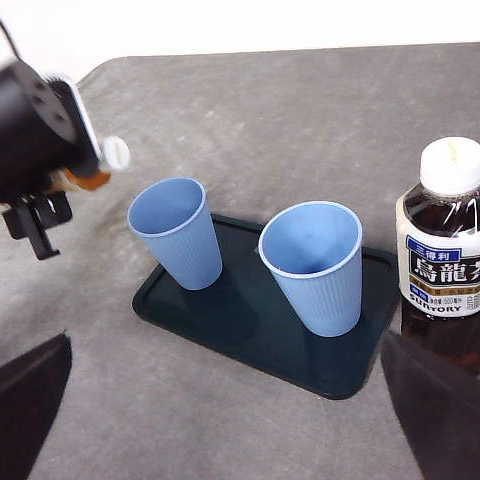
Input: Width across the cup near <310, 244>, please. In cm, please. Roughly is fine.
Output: 7 centimeters
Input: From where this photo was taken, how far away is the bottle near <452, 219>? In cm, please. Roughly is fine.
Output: 25 centimeters
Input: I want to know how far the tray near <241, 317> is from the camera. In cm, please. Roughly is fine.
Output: 46 centimeters
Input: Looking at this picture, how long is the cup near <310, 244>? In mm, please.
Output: 117 millimeters
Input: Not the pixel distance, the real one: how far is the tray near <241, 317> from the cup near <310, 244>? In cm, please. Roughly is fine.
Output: 11 centimeters
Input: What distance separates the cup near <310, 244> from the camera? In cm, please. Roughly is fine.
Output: 41 centimeters
